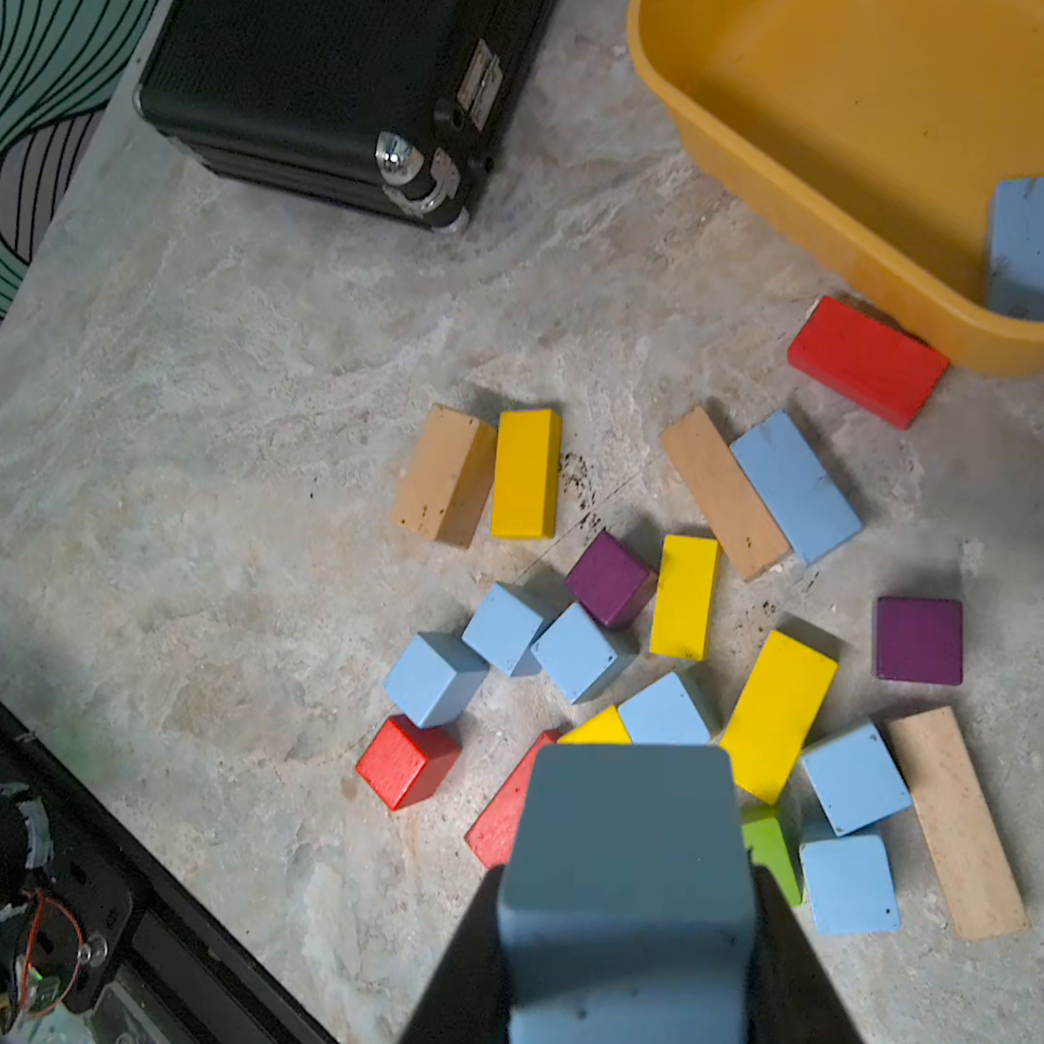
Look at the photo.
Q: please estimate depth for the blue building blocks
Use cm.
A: 27.5 cm
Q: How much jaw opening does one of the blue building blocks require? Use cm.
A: 3.4 cm
